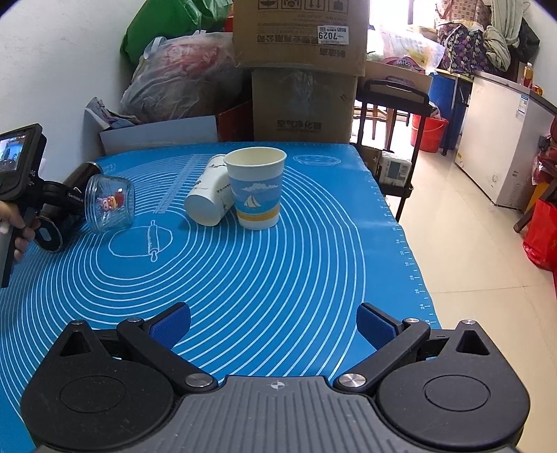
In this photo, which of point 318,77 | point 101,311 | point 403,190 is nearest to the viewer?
point 101,311

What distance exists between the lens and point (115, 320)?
216 millimetres

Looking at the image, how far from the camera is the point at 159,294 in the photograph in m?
0.243

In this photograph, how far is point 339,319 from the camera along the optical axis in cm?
22.5

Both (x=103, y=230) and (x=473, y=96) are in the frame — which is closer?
(x=103, y=230)

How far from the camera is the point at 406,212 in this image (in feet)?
3.978

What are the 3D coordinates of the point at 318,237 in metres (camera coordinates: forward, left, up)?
(0.310, -0.046, 0.009)

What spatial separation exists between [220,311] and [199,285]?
40 millimetres

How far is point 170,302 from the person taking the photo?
23.7cm

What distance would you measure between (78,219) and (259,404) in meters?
0.396

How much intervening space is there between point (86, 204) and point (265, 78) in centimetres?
47.2

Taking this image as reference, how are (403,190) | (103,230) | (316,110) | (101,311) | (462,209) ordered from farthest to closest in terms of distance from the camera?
(462,209) > (403,190) > (316,110) > (103,230) > (101,311)

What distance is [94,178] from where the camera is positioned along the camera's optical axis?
277 mm

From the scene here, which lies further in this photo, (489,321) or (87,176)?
(489,321)

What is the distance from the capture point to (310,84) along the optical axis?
514mm

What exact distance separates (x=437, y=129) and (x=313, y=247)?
2.175 m

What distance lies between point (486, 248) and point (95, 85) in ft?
5.623

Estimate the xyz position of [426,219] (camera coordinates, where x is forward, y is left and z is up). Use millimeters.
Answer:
(1173, -750, 127)

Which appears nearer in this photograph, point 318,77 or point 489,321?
point 318,77

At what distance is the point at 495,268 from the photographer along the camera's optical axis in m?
0.903

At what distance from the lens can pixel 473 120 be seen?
4.740ft

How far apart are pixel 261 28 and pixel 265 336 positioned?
20.44 inches

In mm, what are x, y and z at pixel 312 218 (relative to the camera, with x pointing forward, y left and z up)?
(339, -43, 34)
